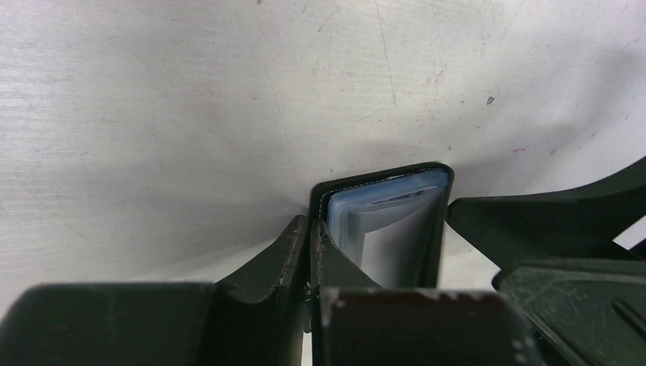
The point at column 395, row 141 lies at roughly 154 mm from the camera.
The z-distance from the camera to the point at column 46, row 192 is 99 mm.
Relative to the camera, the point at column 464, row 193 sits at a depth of 202 mm.
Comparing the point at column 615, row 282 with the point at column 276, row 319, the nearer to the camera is the point at column 276, row 319.
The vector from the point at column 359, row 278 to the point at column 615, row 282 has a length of 82 mm.
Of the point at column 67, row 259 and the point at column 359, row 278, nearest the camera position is the point at column 359, row 278.
